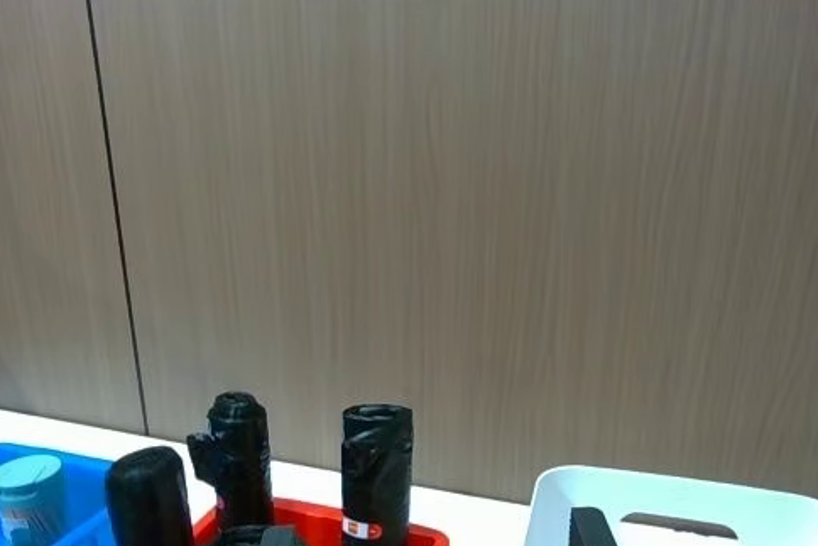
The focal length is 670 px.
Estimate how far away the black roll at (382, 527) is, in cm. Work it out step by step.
Real size ≈ 4.1 cm
Edges: (343, 527), (406, 527)
Size in pixels = 406 − 343 = 63 px
Depth = focal length × real size ÷ size in pixels = 670 × 4.1 ÷ 63 = 43.6 cm
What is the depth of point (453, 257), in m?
0.578
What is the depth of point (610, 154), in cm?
51.3
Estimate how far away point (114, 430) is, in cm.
76.0
